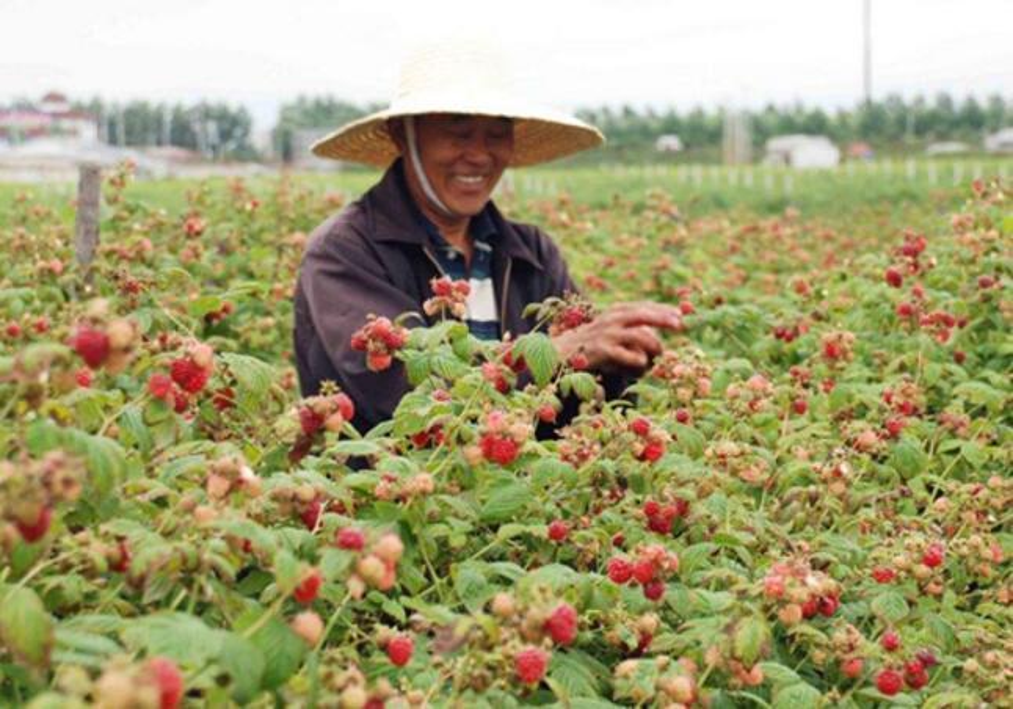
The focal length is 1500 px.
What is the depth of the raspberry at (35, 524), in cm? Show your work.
Endpoints: (16, 530), (52, 513)
Physical size ≈ 3.4 cm
Size in the image = sqrt((52 - 16)^2 + (530 - 513)^2) = 40 px
Distance = focal length * physical size / size in the image = 1500 * 3.4 / 40 = 127.5 cm
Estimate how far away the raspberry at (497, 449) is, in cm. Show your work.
Endpoints: (479, 446), (520, 446)
Physical size ≈ 5.5 cm
Size in the image = 520 - 479 = 41 px
Distance = focal length * physical size / size in the image = 1500 * 5.5 / 41 = 201.2 cm
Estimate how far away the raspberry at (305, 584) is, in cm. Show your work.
Endpoints: (320, 572), (297, 602)
Physical size ≈ 3.7 cm
Size in the image = sqrt((320 - 297)^2 + (602 - 572)^2) = 38 px
Distance = focal length * physical size / size in the image = 1500 * 3.7 / 38 = 146.1 cm
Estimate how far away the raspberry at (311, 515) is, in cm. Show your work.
Endpoints: (311, 501), (311, 530)
Physical size ≈ 3.6 cm
Size in the image = 530 - 501 = 29 px
Distance = focal length * physical size / size in the image = 1500 * 3.6 / 29 = 186.2 cm
